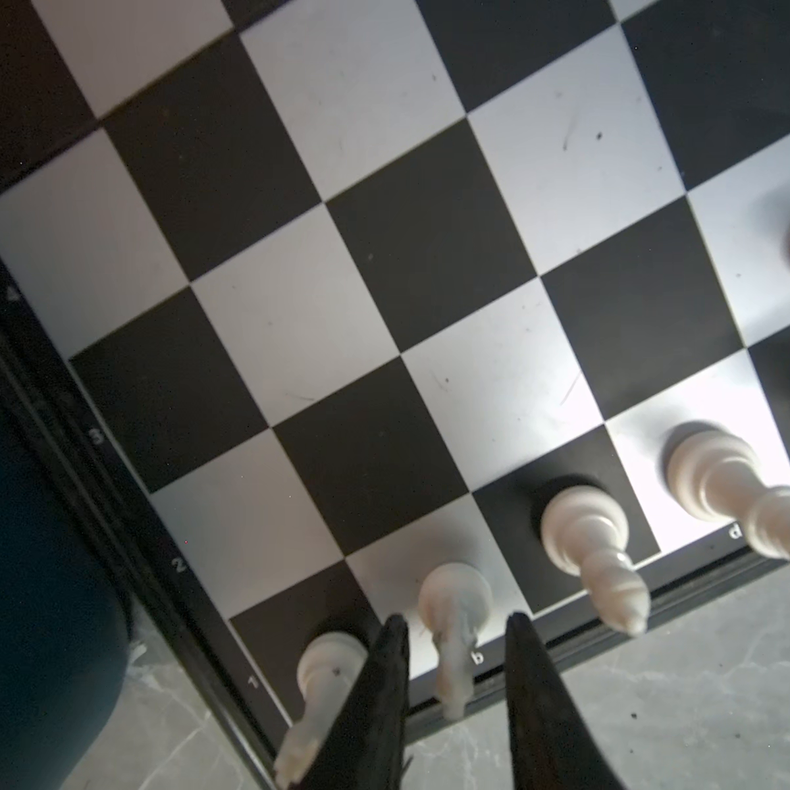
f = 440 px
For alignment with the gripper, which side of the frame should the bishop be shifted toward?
left
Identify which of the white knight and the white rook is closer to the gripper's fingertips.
white knight
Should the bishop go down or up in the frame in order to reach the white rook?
down
